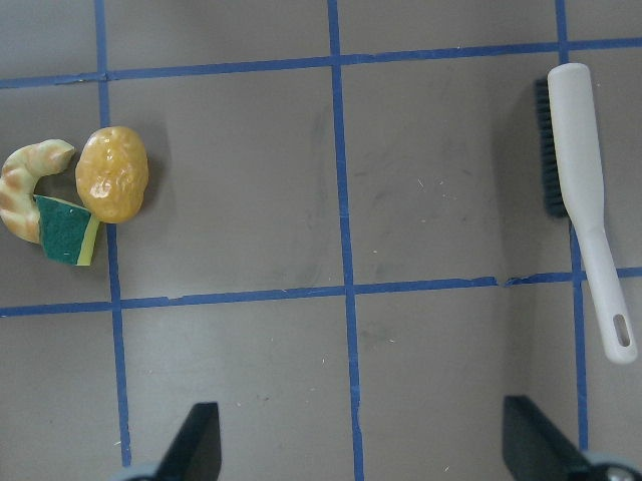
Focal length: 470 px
Input: Tell me the distance between the camera and the spot at (x=81, y=191). Give it in meters. Just the number.
Output: 0.45
Input: Can you tell how far the spot at (x=587, y=112) is from the camera? Give it in meters. Just the number.
Output: 0.43
Input: How far away does the spot at (x=420, y=427) sit from the point where this was shot? Give it in meters. Just the number.
Output: 0.49
